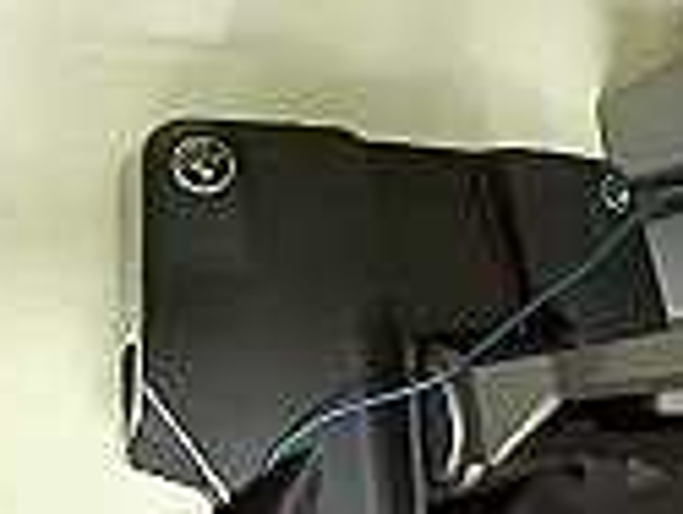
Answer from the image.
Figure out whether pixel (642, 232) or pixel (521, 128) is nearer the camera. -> Pixel (642, 232).
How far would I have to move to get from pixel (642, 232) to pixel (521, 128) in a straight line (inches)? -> 16.0 inches.
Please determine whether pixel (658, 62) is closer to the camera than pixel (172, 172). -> No.
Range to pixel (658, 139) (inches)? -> 37.5 inches.
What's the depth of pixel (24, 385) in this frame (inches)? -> 25.5 inches.
